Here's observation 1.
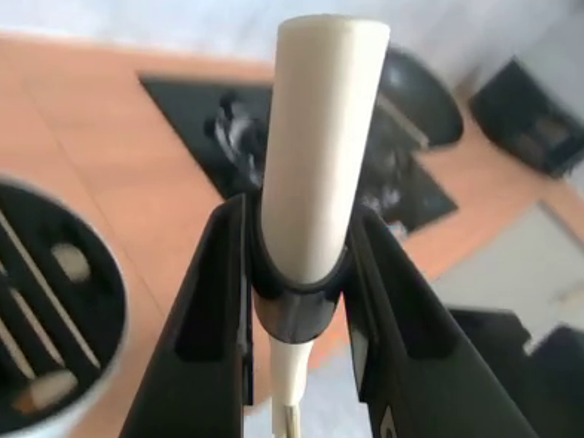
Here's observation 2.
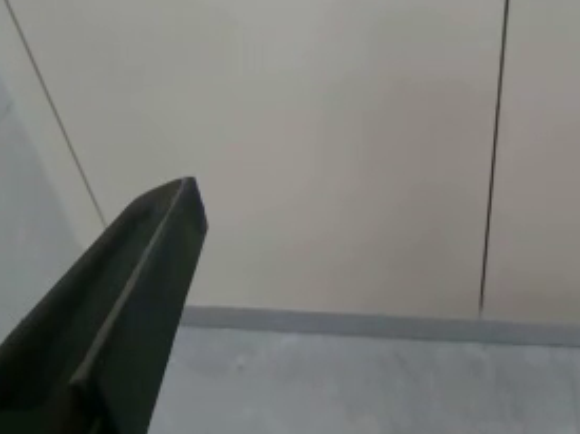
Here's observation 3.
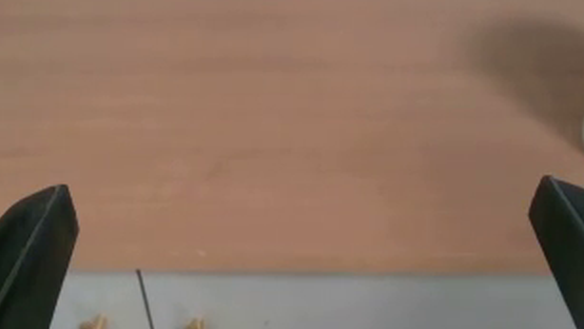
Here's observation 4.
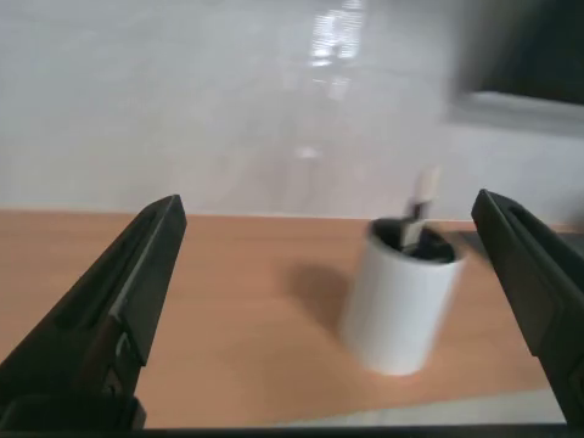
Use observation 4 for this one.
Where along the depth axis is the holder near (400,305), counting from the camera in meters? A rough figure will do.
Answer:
about 0.5 m
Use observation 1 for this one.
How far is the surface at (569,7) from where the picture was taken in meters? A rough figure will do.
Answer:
about 1.7 m
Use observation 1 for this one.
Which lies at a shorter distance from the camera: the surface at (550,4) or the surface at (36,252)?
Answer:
the surface at (36,252)
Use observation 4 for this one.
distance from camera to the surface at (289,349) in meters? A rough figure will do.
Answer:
about 0.6 m
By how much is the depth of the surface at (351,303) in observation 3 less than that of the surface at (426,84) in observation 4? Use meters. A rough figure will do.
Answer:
0.5 m
